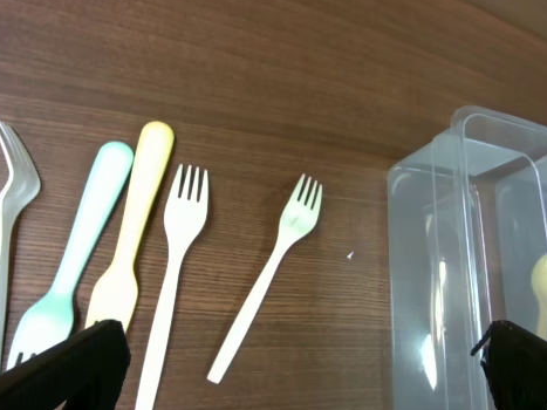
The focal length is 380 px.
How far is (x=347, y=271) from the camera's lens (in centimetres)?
30.4

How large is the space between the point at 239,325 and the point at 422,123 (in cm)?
25.9

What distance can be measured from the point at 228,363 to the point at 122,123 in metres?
0.181

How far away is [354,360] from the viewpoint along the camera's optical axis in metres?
0.288

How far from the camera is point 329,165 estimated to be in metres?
0.322

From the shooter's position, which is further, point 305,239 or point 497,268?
point 497,268

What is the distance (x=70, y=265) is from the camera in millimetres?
242

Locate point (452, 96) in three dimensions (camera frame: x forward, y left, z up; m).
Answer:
(0.393, -0.193, 0.117)

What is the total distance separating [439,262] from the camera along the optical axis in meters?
0.257

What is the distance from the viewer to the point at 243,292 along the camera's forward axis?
27.4cm

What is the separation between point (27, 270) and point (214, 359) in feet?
0.413

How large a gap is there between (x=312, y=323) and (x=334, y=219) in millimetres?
85

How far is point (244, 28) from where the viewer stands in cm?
32.7

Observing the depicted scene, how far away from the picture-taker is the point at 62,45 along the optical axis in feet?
0.907

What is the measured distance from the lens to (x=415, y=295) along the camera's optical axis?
321mm

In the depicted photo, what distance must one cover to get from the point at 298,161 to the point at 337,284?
0.105m

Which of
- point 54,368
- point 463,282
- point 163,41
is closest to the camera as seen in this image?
point 54,368

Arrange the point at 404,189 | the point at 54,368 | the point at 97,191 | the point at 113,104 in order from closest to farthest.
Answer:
1. the point at 54,368
2. the point at 97,191
3. the point at 113,104
4. the point at 404,189

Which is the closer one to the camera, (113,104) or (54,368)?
(54,368)

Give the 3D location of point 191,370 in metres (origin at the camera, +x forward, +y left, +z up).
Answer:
(0.252, 0.053, -0.108)

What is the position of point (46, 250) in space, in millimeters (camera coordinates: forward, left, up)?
(243, 137, -27)

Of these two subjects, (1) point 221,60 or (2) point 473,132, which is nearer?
(2) point 473,132

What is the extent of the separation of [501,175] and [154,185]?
1.038ft
